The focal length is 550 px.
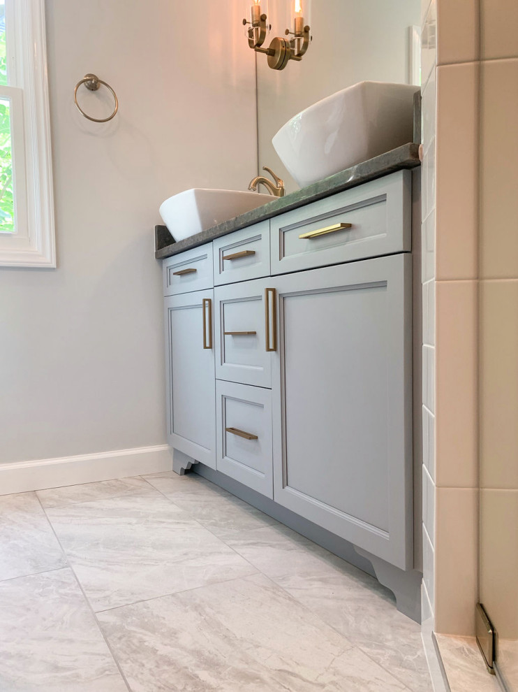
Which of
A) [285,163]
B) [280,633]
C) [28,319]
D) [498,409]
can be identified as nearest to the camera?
[498,409]

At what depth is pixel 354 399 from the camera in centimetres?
121

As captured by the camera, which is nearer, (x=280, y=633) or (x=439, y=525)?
(x=439, y=525)

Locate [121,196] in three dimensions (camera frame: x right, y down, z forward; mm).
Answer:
(-563, -611, 2260)

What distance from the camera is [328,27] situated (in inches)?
80.0

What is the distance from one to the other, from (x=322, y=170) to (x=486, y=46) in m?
0.53

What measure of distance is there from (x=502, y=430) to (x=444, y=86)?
543mm

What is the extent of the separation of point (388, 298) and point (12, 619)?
1.00 m

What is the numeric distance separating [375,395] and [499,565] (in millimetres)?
394

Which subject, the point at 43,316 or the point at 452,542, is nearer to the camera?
the point at 452,542

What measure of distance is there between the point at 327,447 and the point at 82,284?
4.35 feet

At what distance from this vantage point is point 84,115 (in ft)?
7.01

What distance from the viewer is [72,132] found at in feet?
7.06

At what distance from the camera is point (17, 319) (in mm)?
2074

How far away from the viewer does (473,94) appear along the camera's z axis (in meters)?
0.86

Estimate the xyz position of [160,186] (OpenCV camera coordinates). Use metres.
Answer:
(-0.41, -0.67, 2.33)

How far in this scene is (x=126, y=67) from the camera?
2236mm

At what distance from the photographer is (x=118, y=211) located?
7.41 feet

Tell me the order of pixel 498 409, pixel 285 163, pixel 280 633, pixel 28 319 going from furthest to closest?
pixel 28 319 > pixel 285 163 > pixel 280 633 > pixel 498 409

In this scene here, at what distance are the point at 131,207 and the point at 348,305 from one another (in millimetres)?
1371

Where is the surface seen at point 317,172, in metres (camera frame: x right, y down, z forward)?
(0.14, -0.42, 1.35)

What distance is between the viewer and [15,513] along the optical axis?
1818mm

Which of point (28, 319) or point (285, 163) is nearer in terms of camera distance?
point (285, 163)
